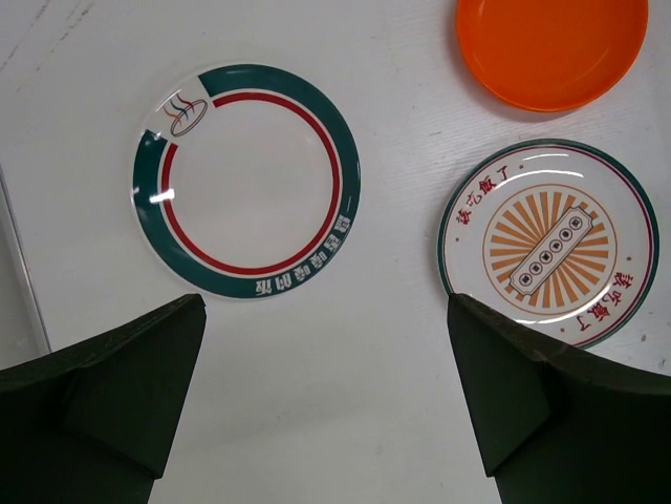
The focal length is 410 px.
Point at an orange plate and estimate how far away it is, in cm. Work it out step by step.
Pixel: (550, 47)
Edges: (461, 56), (636, 56)
Size in the image = 636 - 461 = 175 px
Real size ≈ 14.0 cm
Distance = focal length * real size / size in the image = 410 * 14.0 / 175 = 32.8 cm
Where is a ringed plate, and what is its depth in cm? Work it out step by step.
Pixel: (246, 182)
Edges: (246, 64), (246, 298)
Size in the image = 298 - 64 = 234 px
Real size ≈ 19.7 cm
Distance = focal length * real size / size in the image = 410 * 19.7 / 234 = 34.5 cm
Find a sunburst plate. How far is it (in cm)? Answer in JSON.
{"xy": [547, 245], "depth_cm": 35.0}
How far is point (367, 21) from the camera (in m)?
0.35
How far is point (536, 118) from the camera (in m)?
0.35
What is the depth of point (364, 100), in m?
0.35
